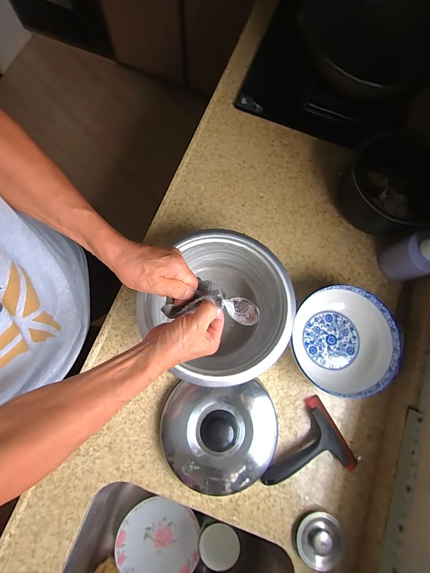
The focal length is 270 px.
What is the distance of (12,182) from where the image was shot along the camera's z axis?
29.2 centimetres

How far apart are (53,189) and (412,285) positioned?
65.9 cm

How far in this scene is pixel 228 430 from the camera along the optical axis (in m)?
0.461

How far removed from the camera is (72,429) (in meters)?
0.284

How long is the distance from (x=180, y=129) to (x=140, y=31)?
478 millimetres

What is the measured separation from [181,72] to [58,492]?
1778mm

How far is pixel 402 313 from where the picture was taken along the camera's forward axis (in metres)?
0.559

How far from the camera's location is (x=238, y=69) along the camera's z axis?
2.286 ft

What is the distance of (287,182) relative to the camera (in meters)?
0.629

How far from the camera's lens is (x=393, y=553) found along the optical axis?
428 millimetres

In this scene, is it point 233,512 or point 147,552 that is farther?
point 147,552

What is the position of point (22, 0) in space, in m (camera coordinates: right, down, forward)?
(-1.048, -1.556, 1.450)

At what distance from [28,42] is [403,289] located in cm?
239.9

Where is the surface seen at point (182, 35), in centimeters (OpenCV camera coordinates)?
(-15.3, -118.2, 125.7)

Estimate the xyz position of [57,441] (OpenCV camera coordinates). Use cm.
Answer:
(-16.1, 15.9, 27.4)

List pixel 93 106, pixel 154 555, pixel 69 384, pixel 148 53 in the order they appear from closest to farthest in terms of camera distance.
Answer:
pixel 69 384, pixel 154 555, pixel 148 53, pixel 93 106

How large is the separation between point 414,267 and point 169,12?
1.495 m

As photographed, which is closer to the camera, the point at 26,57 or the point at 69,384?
the point at 69,384

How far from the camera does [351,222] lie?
2.001 ft

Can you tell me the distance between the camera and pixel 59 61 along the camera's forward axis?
1.653 metres

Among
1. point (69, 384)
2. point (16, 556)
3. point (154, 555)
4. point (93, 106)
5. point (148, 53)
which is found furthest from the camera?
point (93, 106)

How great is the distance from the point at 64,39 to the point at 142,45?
57.4 cm

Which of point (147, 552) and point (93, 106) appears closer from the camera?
point (147, 552)
